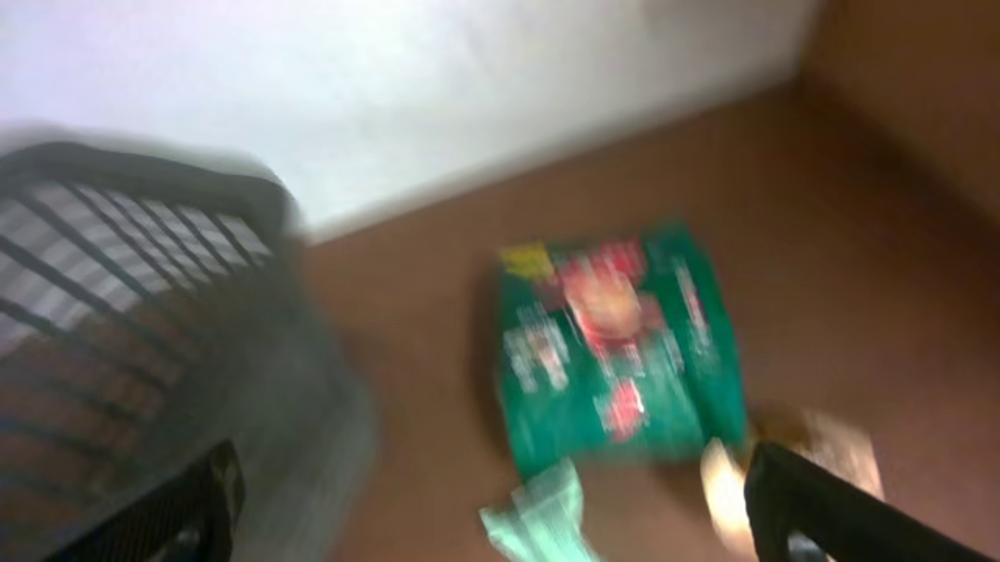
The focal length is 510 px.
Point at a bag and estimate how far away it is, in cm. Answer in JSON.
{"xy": [619, 389], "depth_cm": 40.7}
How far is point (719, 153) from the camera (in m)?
0.612
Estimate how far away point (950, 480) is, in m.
0.392
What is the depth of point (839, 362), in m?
0.454
